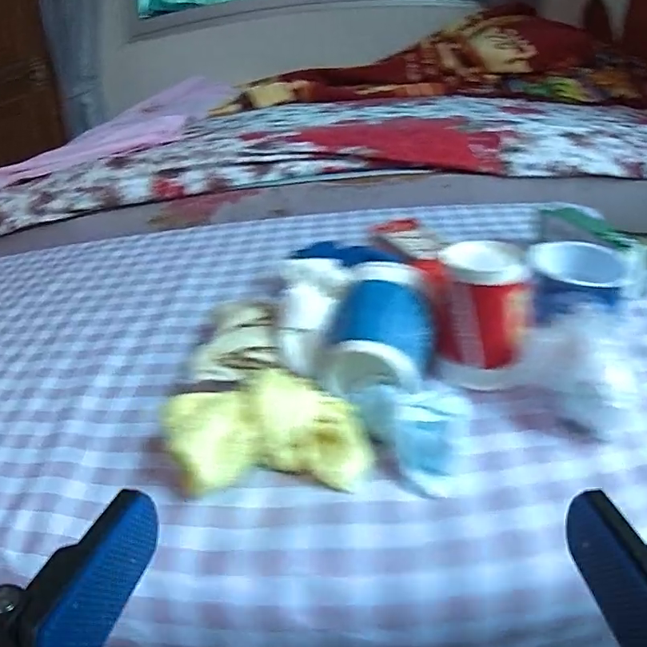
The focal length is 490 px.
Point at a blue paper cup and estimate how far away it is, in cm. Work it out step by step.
Location: (382, 326)
Edge pixels: (332, 322), (434, 342)
Apparent size = √((434 - 332)² + (342 - 322)²) = 104 px
Physical size ≈ 6.7 cm
Distance from the camera = focal length · physical size / apparent size = 490 · 6.7 / 104 = 31.6 cm
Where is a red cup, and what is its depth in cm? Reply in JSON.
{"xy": [489, 294], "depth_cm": 28.5}
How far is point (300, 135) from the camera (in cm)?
71.8
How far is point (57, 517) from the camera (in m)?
0.238
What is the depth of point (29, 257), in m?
0.636
